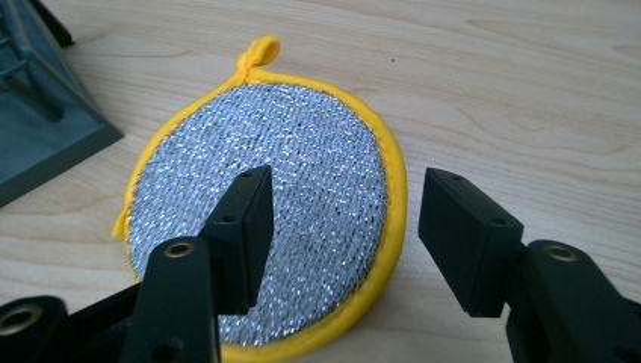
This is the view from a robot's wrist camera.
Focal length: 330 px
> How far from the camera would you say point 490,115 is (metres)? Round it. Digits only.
0.16
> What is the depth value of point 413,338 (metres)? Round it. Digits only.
0.13
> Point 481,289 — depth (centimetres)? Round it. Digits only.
8
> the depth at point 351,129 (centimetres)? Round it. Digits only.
14
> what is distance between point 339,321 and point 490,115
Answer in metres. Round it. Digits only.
0.12
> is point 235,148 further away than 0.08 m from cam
yep
